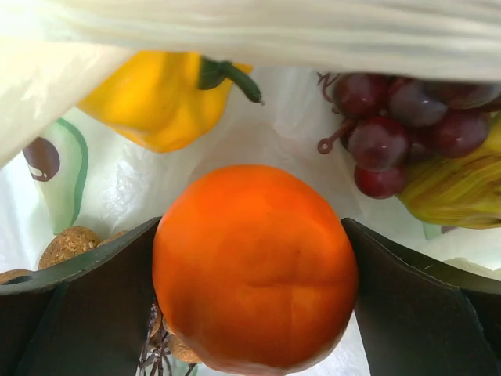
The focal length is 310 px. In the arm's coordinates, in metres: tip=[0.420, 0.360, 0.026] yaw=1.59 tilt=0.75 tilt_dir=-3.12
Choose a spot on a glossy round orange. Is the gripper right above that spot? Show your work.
Glossy round orange: at (254, 267)
Spot straight below the gripper: (248, 223)
Offset right in the image ≈ 0.003 m
Offset up in the image ≈ 0.000 m
Image right, in the arm's axes = (cos(yaw), sin(yaw)) = (cos(1.59), sin(1.59)) = (-0.019, 1.000)
Image up, in the arm's axes = (-sin(yaw), cos(yaw)) = (-1.000, -0.019)
Move = offset right · image right + offset up · image up = 0.003 · (-0.019, 1.000) + 0.000 · (-1.000, -0.019) = (0.000, 0.003) m
Goal = tip + move = (0.420, 0.360) + (0.000, 0.003) = (0.420, 0.363) m
Distance to move = √(0.000² + 0.003²) = 0.003 m
Lined up (within 0.02 m)? 0.003 < 0.02, so yes
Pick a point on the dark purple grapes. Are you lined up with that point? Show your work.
Dark purple grapes: at (399, 117)
Spot straight below the gripper: (248, 223)
Offset right in the image ≈ 0.055 m
Offset up in the image ≈ 0.048 m
Image right, in the arm's axes = (cos(yaw), sin(yaw)) = (cos(1.59), sin(1.59)) = (-0.019, 1.000)
Image up, in the arm's axes = (-sin(yaw), cos(yaw)) = (-1.000, -0.019)
Move = offset right · image right + offset up · image up = 0.055 · (-0.019, 1.000) + 0.048 · (-1.000, -0.019) = (-0.049, 0.054) m
Goal = tip + move = (0.420, 0.360) + (-0.049, 0.054) = (0.371, 0.414) m
Distance to move = √((-0.049)² + 0.054²) = 0.073 m
Lined up (within 0.02 m)? 0.073 ≥ 0.02, so no
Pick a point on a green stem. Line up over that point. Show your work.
Green stem: at (227, 70)
Spot straight below the gripper: (248, 223)
Offset right in the image ≈ -0.007 m
Offset up in the image ≈ 0.065 m
Image right, in the arm's axes = (cos(yaw), sin(yaw)) = (cos(1.59), sin(1.59)) = (-0.019, 1.000)
Image up, in the arm's axes = (-sin(yaw), cos(yaw)) = (-1.000, -0.019)
Move = offset right · image right + offset up · image up = -0.007 · (-0.019, 1.000) + 0.065 · (-1.000, -0.019) = (-0.065, -0.008) m
Goal = tip + move = (0.420, 0.360) + (-0.065, -0.008) = (0.355, 0.352) m
Distance to move = √((-0.065)² + (-0.008)²) = 0.065 m
Lined up already (within 0.02 m)? 0.065 ≥ 0.02, so no
